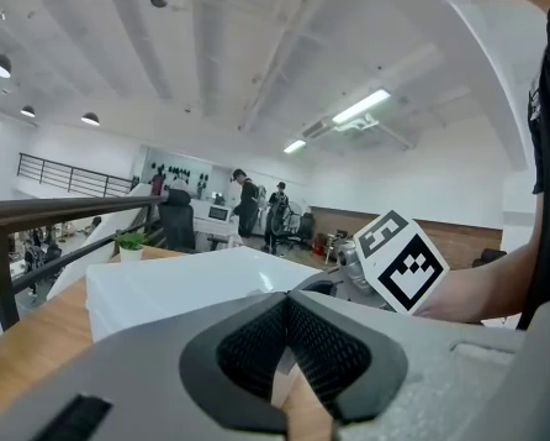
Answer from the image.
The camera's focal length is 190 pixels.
**Question:** please estimate depth for pixel <223, 96>
**Answer:** 4.06 m

**Question:** please estimate depth for pixel <324, 229>
**Answer:** 5.33 m

**Question:** please estimate depth for pixel <269, 84>
**Answer:** 2.98 m

**Question:** please estimate depth for pixel <391, 87>
**Answer:** 2.07 m

